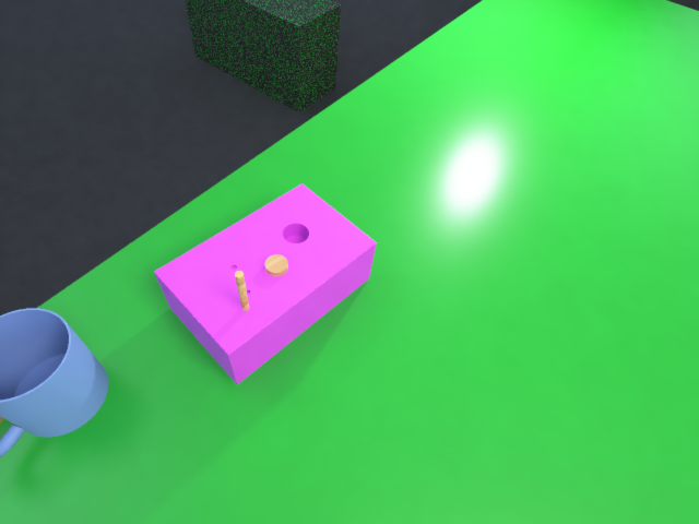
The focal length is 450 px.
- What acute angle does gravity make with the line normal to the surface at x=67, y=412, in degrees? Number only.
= 89
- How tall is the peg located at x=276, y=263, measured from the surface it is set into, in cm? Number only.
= 0.6
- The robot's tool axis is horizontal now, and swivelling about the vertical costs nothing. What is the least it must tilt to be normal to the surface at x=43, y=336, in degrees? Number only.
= 0
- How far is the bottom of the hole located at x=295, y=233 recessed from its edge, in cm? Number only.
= 1.8
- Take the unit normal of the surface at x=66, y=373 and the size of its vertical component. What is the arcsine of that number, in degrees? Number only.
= 0
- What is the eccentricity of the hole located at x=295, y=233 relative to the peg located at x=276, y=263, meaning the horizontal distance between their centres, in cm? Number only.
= 4.4
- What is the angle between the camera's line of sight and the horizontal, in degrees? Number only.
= 53
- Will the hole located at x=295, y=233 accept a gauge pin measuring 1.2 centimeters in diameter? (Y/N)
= Y
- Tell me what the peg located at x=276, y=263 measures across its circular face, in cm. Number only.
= 2.0
